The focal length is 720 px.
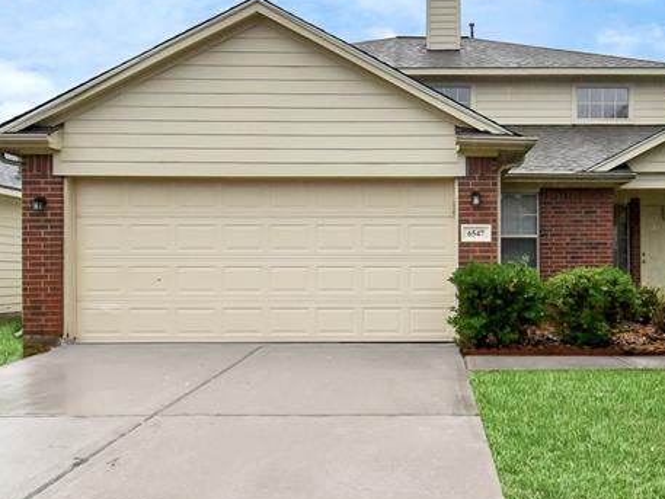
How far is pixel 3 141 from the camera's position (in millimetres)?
10854

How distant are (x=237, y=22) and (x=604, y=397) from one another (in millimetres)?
7623

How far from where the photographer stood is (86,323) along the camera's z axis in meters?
11.1

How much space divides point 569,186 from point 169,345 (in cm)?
768

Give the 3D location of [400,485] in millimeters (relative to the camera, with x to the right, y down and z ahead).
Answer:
(440, 1491, 4511)

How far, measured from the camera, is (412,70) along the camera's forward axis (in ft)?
55.1

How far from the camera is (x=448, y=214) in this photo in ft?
35.4

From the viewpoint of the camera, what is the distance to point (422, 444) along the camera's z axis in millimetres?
5354

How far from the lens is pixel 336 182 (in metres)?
11.0

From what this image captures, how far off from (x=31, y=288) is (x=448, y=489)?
8277 millimetres

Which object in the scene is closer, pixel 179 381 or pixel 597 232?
pixel 179 381

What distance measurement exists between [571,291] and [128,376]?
5.68m

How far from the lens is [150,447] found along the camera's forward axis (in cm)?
554

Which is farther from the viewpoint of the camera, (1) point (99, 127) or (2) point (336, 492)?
(1) point (99, 127)

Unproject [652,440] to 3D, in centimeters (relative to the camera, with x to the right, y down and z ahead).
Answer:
(237, 141, 510)

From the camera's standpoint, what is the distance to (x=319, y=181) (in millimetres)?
10997

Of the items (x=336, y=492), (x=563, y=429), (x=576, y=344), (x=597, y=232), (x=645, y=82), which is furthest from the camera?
(x=645, y=82)

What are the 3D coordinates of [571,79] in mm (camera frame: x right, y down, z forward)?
(5671, -4024, 16763)

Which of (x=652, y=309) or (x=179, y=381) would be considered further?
(x=652, y=309)

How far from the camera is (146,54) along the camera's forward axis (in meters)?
10.9

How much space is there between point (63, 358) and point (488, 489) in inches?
281

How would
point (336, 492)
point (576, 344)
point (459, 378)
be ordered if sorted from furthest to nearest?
1. point (576, 344)
2. point (459, 378)
3. point (336, 492)

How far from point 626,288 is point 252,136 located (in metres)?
5.81
